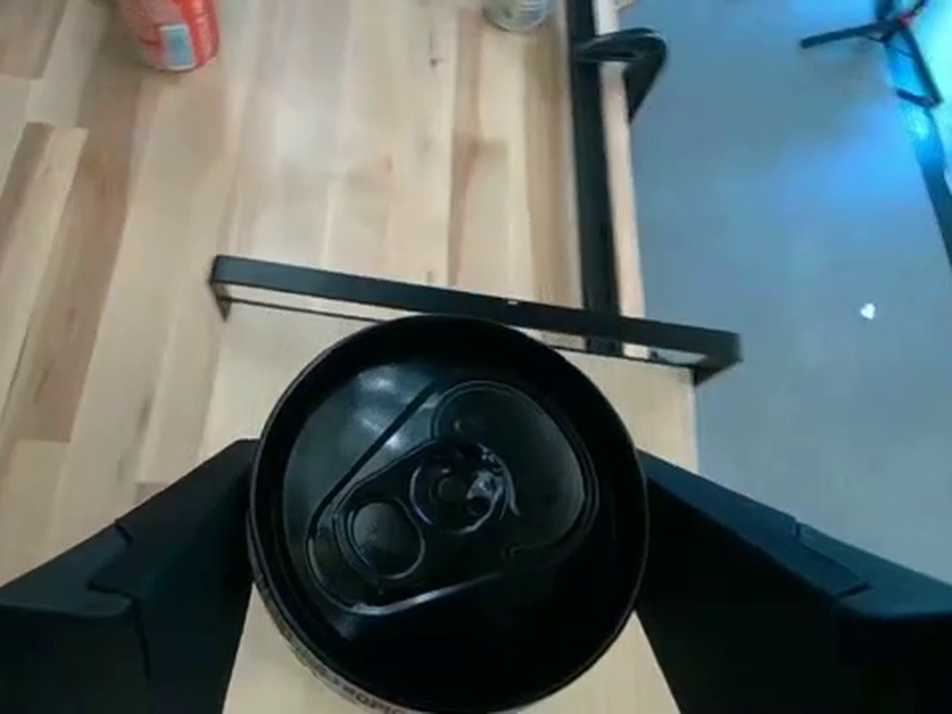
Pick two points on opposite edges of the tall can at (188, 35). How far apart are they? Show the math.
True span: about 6.0 cm
Edges: (135, 35), (219, 35)
Span in the image = 219 - 135 = 84 px
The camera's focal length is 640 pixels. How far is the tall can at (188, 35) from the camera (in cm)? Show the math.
Depth = focal length * true span / span in the image = 640 * 6.0 / 84 = 45.7 cm
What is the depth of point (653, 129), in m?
1.66
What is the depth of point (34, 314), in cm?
40.9
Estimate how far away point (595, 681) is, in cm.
22.7
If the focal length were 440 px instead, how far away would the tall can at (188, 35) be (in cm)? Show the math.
Depth = focal length * true span / span in the image = 440 * 6.0 / 84 = 31.4 cm
